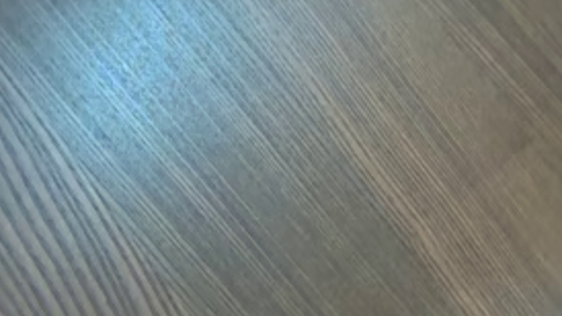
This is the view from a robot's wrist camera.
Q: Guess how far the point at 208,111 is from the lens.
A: 0.37m
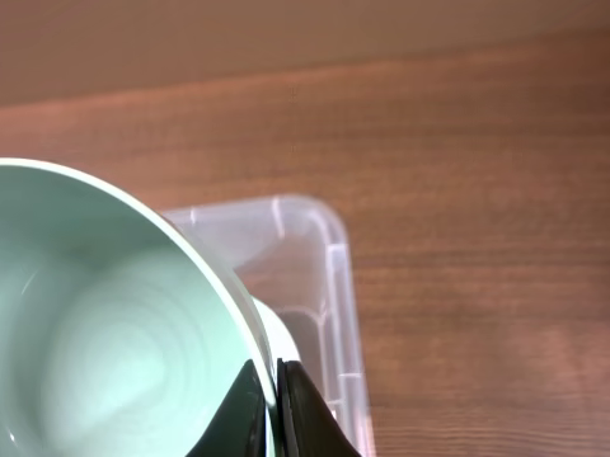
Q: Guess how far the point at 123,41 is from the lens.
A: 0.39m
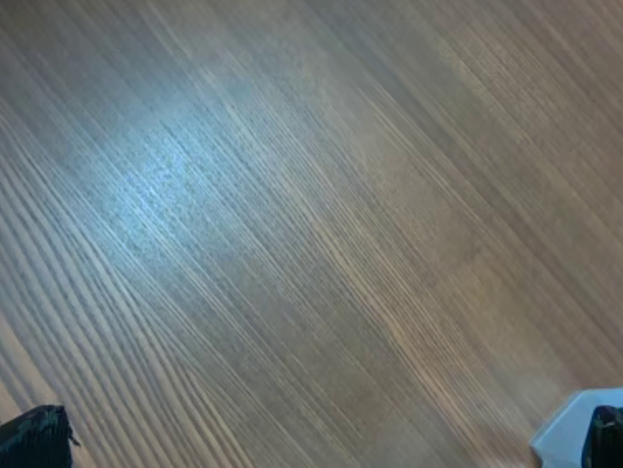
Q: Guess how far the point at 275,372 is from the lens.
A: 0.36m
